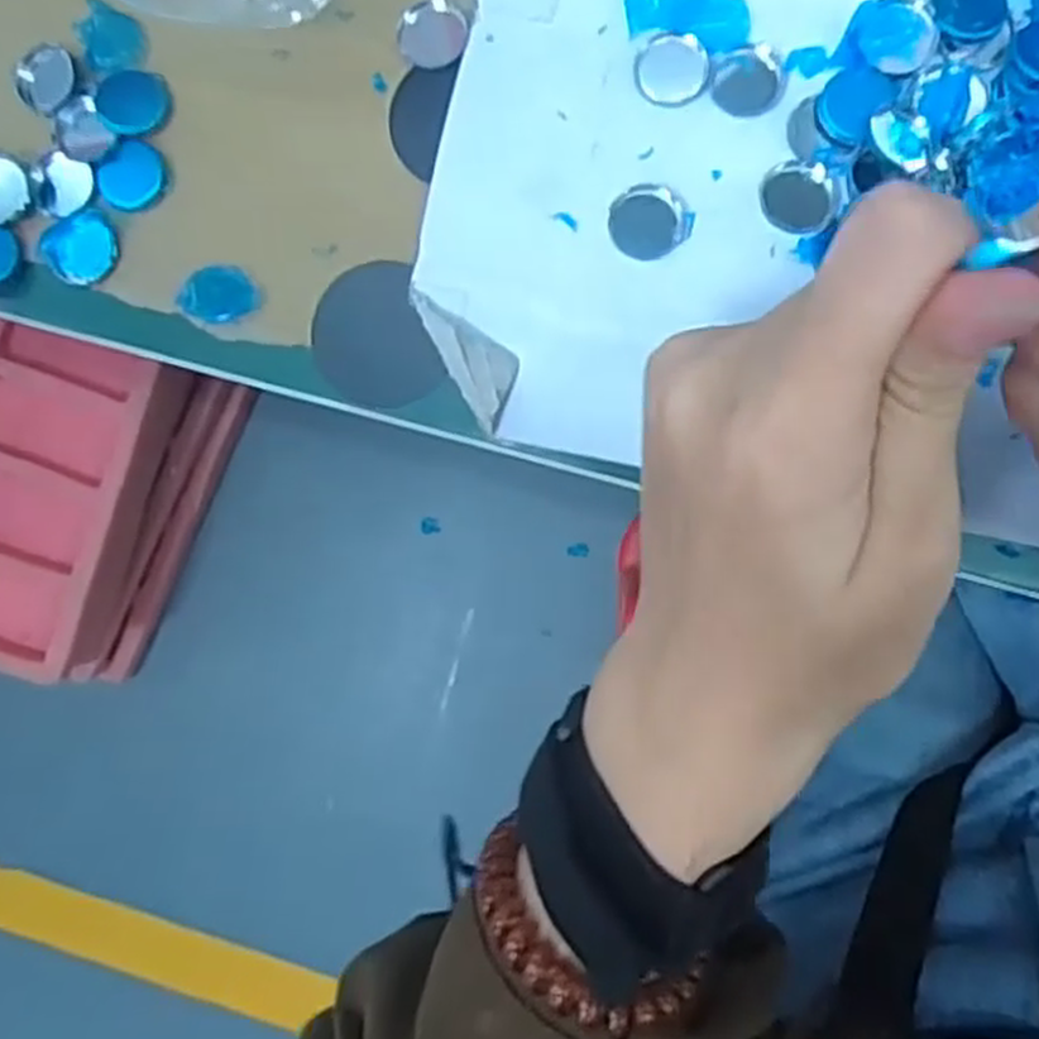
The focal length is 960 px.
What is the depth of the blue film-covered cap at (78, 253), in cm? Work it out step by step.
Edge pixels: (37, 248), (119, 248)
Real size ≈ 2.2 cm
Size in the image = 119 − 37 = 82 px
Depth = focal length × real size / size in the image = 960 × 2.2 / 82 = 25.8 cm
